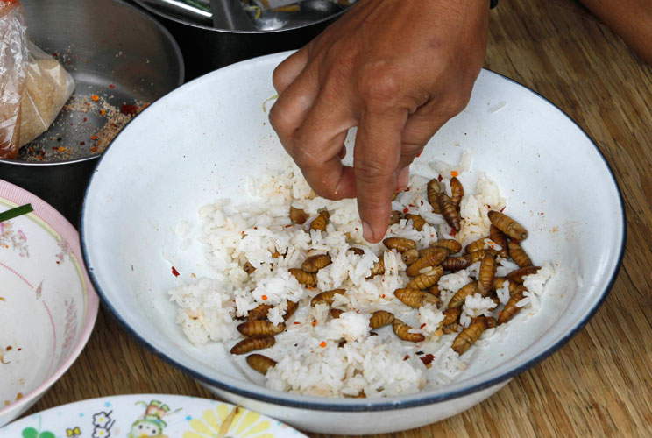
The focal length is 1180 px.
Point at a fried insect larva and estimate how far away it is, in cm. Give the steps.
Location: (259, 328)
Endpoints: (237, 328), (284, 328)
Size in pixels = 284 - 237 = 47 px
Physical size: about 2.5 cm
Distance from the camera = focal length * physical size / size in pixels = 1180 * 2.5 / 47 = 62.8 cm
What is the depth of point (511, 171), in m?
0.683
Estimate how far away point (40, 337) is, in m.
0.619
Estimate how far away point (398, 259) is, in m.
0.657
